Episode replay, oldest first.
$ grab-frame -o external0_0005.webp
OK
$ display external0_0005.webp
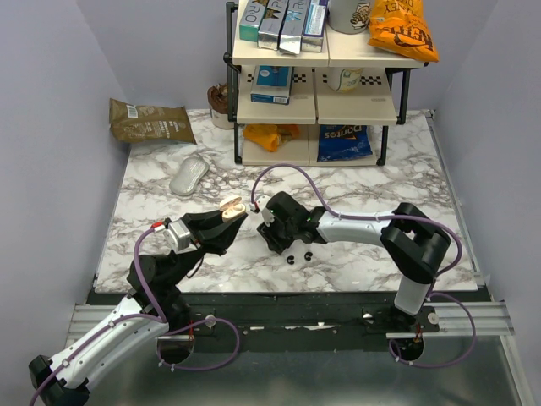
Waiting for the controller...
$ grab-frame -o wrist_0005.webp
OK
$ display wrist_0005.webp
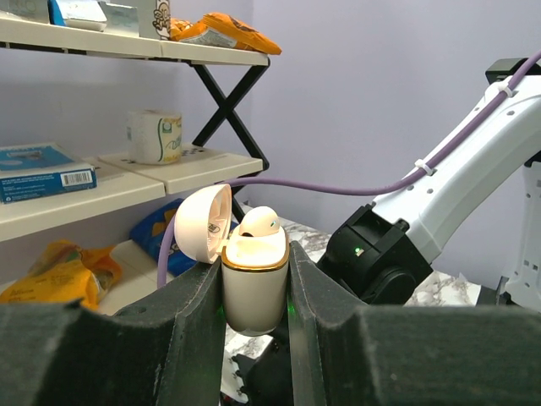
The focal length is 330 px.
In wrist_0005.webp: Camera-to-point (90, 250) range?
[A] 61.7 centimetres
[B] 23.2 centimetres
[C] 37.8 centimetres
[A] 61.7 centimetres

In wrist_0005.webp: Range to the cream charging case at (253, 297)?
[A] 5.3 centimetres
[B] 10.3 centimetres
[B] 10.3 centimetres

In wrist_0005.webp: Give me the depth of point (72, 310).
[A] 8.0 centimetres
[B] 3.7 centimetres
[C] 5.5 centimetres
[B] 3.7 centimetres

